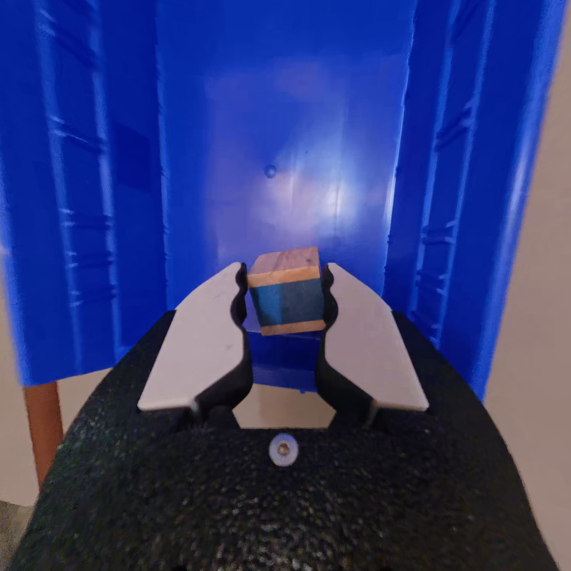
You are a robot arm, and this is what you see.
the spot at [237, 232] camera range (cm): 20
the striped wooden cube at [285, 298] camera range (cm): 13
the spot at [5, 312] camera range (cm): 23
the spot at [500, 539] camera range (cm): 4
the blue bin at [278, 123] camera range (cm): 18
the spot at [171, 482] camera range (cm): 4
